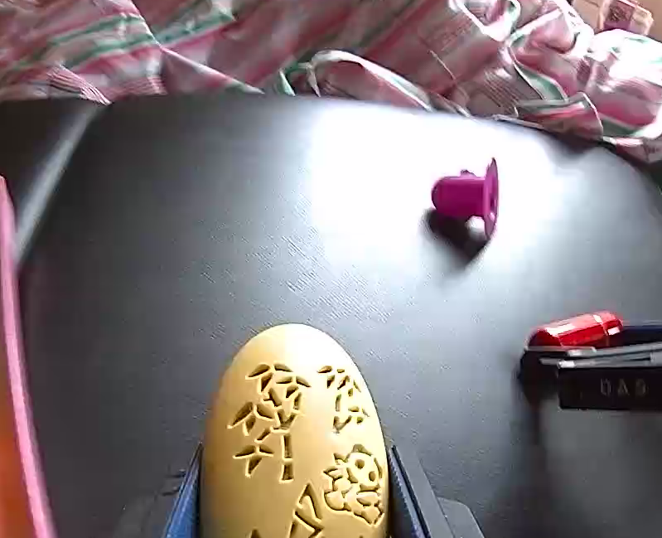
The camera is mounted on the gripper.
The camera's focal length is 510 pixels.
Camera distance of pixel (463,249)? [metres]
Answer: 0.335 meters
Camera distance of the carved yellow egg at (296,479)? [metres]
Answer: 0.094 meters
Camera distance of the pink tray at (13,322)? [metres]
Answer: 0.188 meters
Camera distance of pixel (322,128)? [metres]
Answer: 0.428 meters
Camera distance of pixel (79,66)? [metres]
Answer: 0.521 meters
Camera distance of pixel (103,443)? [metres]
Answer: 0.193 meters
